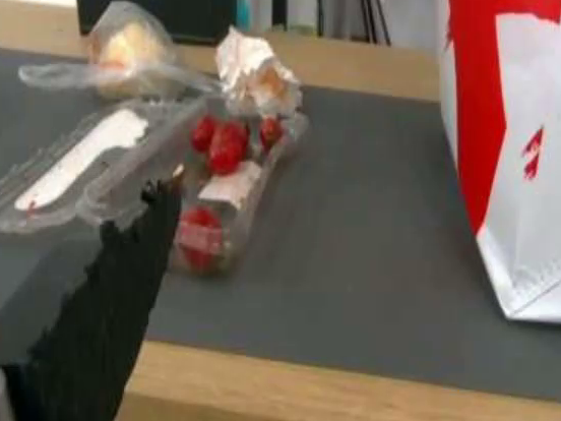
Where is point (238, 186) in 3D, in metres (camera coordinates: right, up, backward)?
(-0.032, 0.014, -0.400)

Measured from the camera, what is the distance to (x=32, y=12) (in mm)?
871

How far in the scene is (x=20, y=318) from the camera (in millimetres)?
86

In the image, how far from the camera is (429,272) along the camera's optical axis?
1.101 ft

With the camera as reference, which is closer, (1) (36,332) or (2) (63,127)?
(1) (36,332)

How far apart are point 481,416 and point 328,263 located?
0.129 meters

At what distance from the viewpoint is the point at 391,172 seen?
45.0cm

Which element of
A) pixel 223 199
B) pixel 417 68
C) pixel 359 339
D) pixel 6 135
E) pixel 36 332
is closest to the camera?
pixel 36 332

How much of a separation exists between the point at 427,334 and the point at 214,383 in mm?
125

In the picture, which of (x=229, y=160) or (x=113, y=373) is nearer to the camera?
(x=113, y=373)

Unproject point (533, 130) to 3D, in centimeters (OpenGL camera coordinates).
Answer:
(14.0, 3.3, -25.7)

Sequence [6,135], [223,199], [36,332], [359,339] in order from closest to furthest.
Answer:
[36,332]
[359,339]
[223,199]
[6,135]

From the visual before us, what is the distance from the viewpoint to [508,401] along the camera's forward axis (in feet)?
0.832

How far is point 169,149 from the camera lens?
0.456 meters

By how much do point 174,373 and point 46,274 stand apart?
188 mm

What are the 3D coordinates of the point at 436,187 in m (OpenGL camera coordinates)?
(0.140, 0.015, -0.428)

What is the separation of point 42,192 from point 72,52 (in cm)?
35.6

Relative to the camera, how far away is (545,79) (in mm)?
249

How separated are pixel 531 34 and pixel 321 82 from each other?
16.20 inches

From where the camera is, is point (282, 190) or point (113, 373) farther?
point (282, 190)

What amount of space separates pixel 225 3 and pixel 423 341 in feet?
2.099

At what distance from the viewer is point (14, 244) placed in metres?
0.358

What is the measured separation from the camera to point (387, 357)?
10.91 inches
